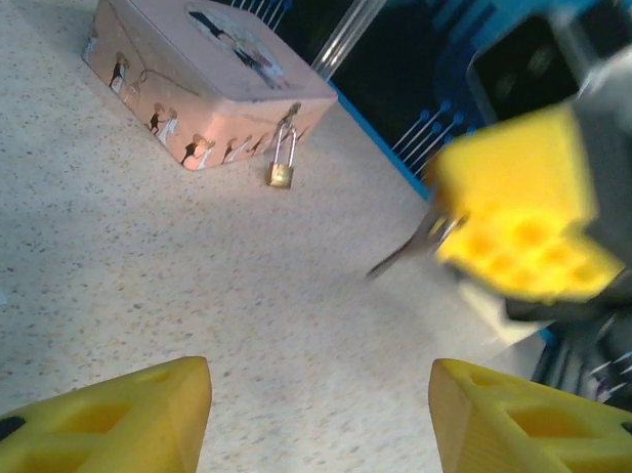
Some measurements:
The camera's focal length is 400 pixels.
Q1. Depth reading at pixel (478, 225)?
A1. approximately 0.114 m

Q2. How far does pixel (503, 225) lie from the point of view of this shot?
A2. approximately 0.110 m

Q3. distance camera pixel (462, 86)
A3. approximately 0.739 m

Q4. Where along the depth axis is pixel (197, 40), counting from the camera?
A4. approximately 0.376 m

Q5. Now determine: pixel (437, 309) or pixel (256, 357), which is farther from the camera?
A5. pixel (437, 309)

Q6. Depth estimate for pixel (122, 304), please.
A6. approximately 0.255 m

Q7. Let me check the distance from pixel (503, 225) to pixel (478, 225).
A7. approximately 0.006 m

